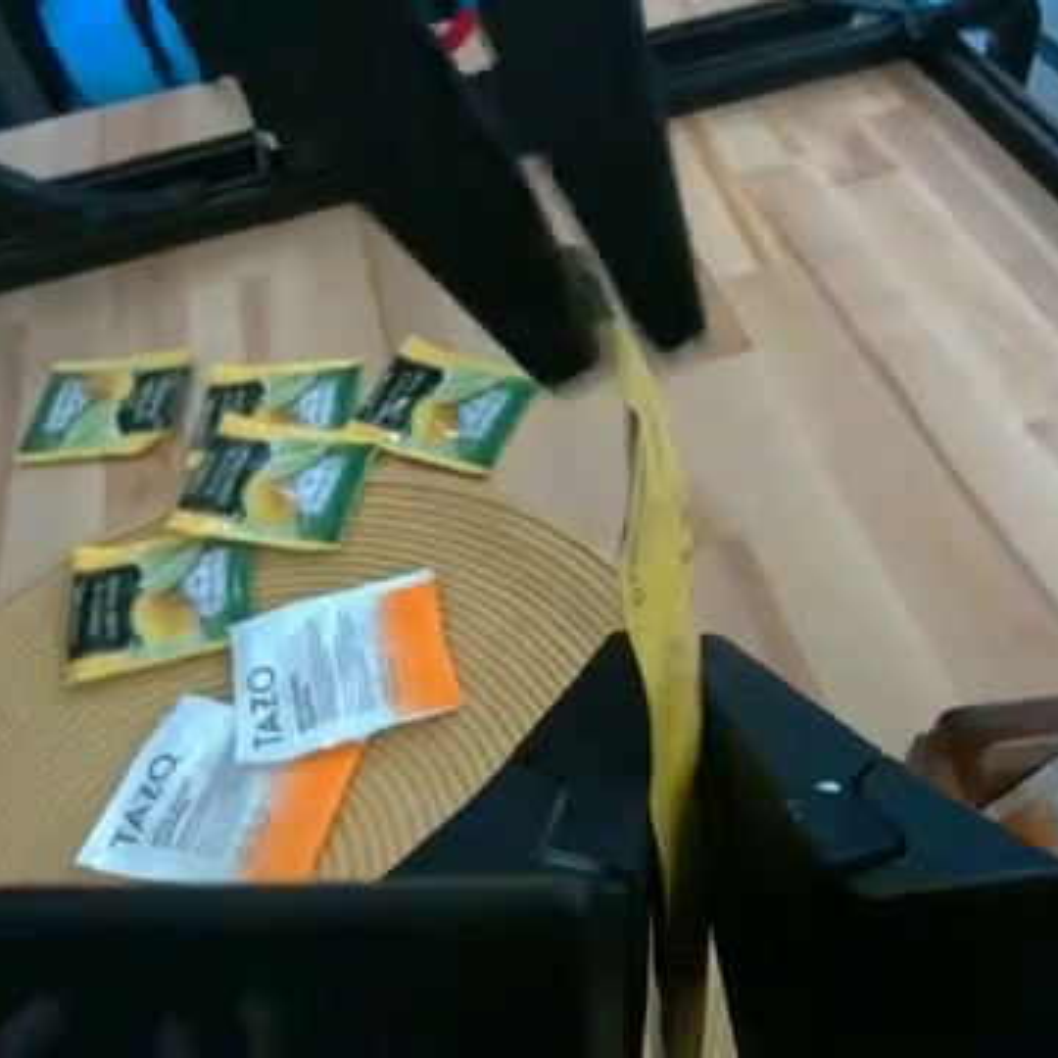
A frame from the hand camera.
Teleop here, how wide is the yellow tea sachet near (x=107, y=412) so I can set the jaws? (Unit: millimetres)
Answer:
76 millimetres
Give the depth of the yellow tea sachet near (x=107, y=412) relative to the camera. (Unit: millimetres)
Answer:
459 millimetres
